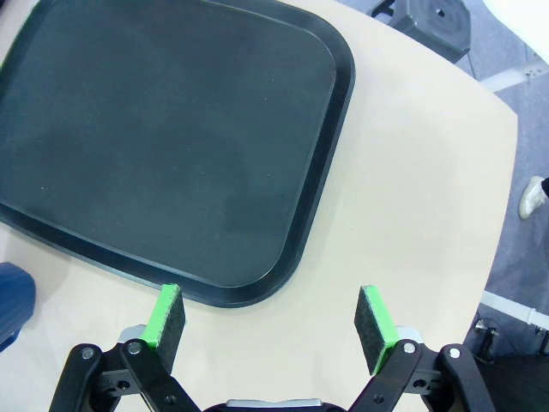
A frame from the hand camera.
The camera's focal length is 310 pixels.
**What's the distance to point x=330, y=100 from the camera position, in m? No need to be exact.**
Around 0.26 meters.

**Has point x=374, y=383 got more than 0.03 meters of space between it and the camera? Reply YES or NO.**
YES.

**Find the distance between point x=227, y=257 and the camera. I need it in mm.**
The depth is 251 millimeters.

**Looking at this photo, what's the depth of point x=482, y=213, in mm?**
Looks like 291 millimeters.

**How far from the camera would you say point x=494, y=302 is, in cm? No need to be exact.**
It's 109 centimeters away.

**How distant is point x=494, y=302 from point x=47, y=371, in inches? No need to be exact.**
approx 59 inches

